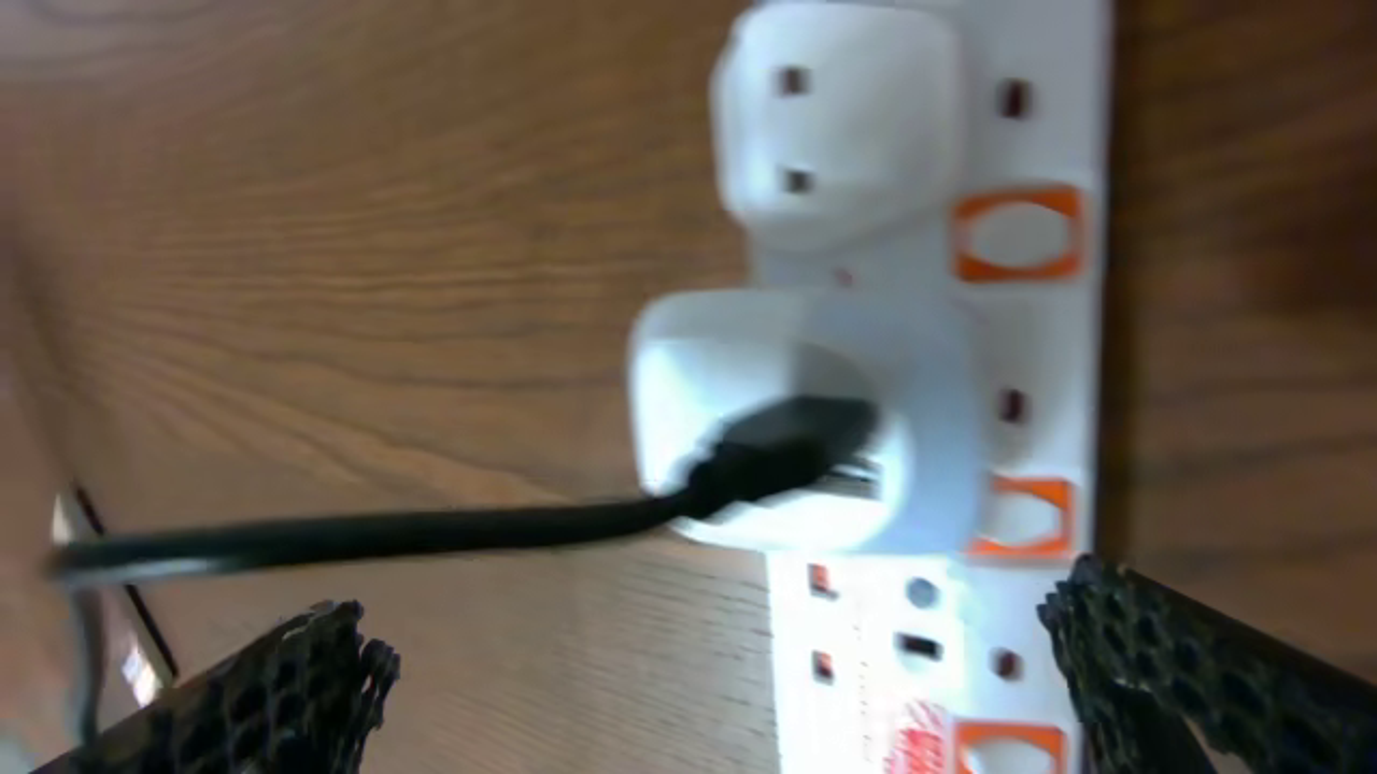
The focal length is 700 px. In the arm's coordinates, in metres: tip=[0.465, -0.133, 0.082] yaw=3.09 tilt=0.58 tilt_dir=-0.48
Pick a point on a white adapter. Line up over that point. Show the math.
White adapter: pixel (702, 375)
Going straight down, the gripper lands at: (782, 548)
Error right in the image ≈ -0.017 m
Error up in the image ≈ 0.029 m
Image right, in the arm's axes = (cos(yaw), sin(yaw)) = (cos(3.09), sin(3.09)) = (-0.999, 0.052)
Image up, in the arm's axes = (-sin(yaw), cos(yaw)) = (-0.052, -0.999)
Move = error right · image right + error up · image up = -0.017 · (-0.999, 0.052) + 0.029 · (-0.052, -0.999) = (0.015, -0.030) m
Goal = tip + move = (0.465, -0.133) + (0.015, -0.030) = (0.480, -0.163) m
Distance to move = √(0.015² + (-0.030)²) = 0.034 m
Lined up to begin with (within 0.02 m)? 0.034 ≥ 0.02, so no
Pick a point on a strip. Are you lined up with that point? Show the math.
Strip: pixel (947, 280)
Going straight down, the gripper lands at: (782, 548)
Error right in the image ≈ 0.019 m
Error up in the image ≈ 0.046 m
Image right, in the arm's axes = (cos(yaw), sin(yaw)) = (cos(3.09), sin(3.09)) = (-0.999, 0.052)
Image up, in the arm's axes = (-sin(yaw), cos(yaw)) = (-0.052, -0.999)
Move = error right · image right + error up · image up = 0.019 · (-0.999, 0.052) + 0.046 · (-0.052, -0.999) = (-0.021, -0.045) m
Goal = tip + move = (0.465, -0.133) + (-0.021, -0.045) = (0.444, -0.178) m
Distance to move = √((-0.021)² + (-0.045)²) = 0.050 m
Lined up (within 0.02 m)? 0.050 ≥ 0.02, so no
